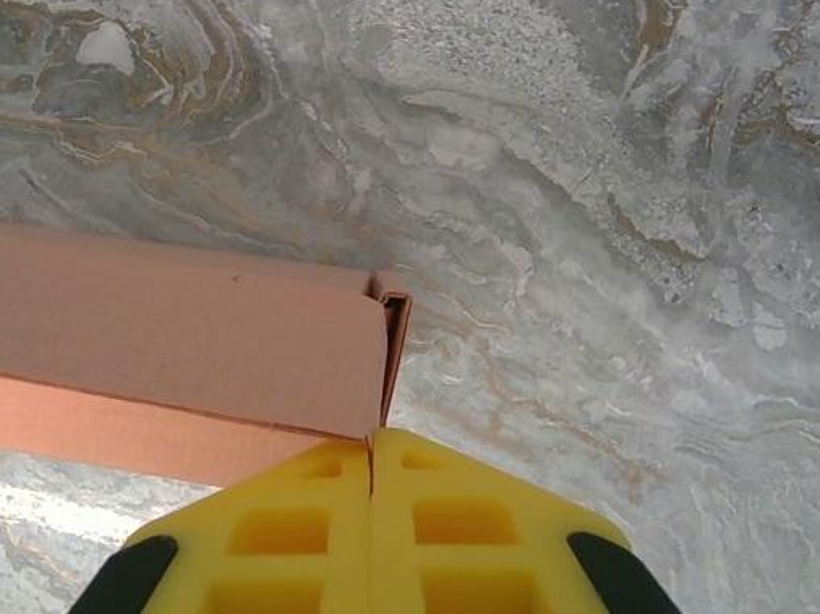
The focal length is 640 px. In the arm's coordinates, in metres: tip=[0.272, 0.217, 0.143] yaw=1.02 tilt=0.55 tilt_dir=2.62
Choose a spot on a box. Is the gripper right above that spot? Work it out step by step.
Box: at (119, 323)
Where the gripper would land: (377, 368)
Offset right in the image: about -0.041 m
Offset up in the image: about 0.022 m
Image right, in the arm's axes = (cos(yaw), sin(yaw)) = (cos(1.02), sin(1.02)) = (0.523, 0.852)
Image up, in the arm's axes = (-sin(yaw), cos(yaw)) = (-0.852, 0.523)
Move = offset right * image right + offset up * image up = -0.041 * (0.523, 0.852) + 0.022 * (-0.852, 0.523) = (-0.040, -0.023) m
Target = tip + move = (0.272, 0.217) + (-0.040, -0.023) = (0.232, 0.194) m
Distance to move = sqrt((-0.040)^2 + (-0.023)^2) = 0.046 m
Lined up (within 0.02 m)? 0.046 >= 0.02, so no
